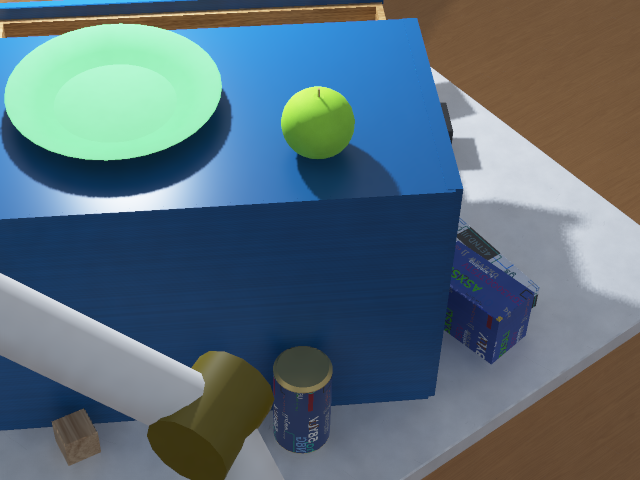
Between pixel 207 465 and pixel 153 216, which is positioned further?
pixel 153 216

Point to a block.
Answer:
(76, 436)

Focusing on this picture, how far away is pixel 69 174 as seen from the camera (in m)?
1.309

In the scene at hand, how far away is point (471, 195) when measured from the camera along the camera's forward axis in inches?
70.77

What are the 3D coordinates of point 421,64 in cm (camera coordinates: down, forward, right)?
(-19.7, 144.8, 11.4)

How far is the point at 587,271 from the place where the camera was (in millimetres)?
1700

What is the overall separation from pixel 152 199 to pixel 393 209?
243 millimetres

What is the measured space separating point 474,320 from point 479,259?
82 mm

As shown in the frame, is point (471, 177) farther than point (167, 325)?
Yes

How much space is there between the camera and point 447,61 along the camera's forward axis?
125.30 inches

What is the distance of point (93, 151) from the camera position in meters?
1.313

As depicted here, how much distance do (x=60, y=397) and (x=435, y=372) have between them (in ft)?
1.427

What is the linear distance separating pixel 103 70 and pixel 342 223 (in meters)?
0.329

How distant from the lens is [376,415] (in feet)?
5.015

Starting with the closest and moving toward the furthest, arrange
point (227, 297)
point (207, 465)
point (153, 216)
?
1. point (207, 465)
2. point (153, 216)
3. point (227, 297)

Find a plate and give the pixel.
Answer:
(113,91)

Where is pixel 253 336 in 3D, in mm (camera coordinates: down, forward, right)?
(107, 1430, -74)

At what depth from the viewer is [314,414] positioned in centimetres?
143.4

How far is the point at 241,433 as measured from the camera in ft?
3.114
